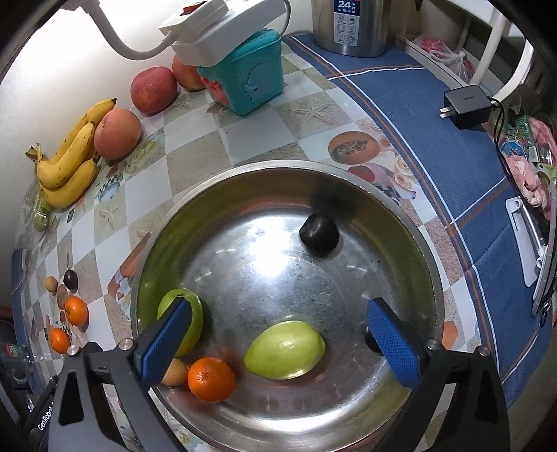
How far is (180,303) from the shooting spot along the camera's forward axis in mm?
99

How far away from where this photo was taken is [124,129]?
190mm

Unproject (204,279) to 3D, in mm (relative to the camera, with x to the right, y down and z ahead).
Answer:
(-62, 34, 170)

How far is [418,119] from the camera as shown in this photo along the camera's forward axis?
183 millimetres

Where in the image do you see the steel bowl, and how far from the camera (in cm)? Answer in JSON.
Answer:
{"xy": [400, 216], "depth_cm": 12.9}

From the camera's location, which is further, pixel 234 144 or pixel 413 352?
pixel 234 144

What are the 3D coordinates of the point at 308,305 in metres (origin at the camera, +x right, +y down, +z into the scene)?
(0.023, 0.050, 0.155)

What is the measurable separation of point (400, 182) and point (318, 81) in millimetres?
166

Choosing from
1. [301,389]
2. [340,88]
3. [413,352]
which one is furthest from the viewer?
[340,88]

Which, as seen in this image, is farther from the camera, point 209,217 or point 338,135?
point 338,135

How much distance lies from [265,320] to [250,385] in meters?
0.059

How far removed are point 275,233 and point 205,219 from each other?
0.058 metres

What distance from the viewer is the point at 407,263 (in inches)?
5.21

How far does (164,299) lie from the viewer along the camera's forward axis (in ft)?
0.461

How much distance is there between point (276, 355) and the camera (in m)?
0.116

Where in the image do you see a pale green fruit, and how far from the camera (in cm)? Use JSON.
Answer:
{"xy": [284, 349], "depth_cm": 11.6}

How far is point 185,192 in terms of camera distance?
0.192 meters

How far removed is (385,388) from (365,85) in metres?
0.326

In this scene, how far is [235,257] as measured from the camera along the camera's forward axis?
0.171m

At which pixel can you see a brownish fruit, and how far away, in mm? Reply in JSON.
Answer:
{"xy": [176, 373], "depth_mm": 123}
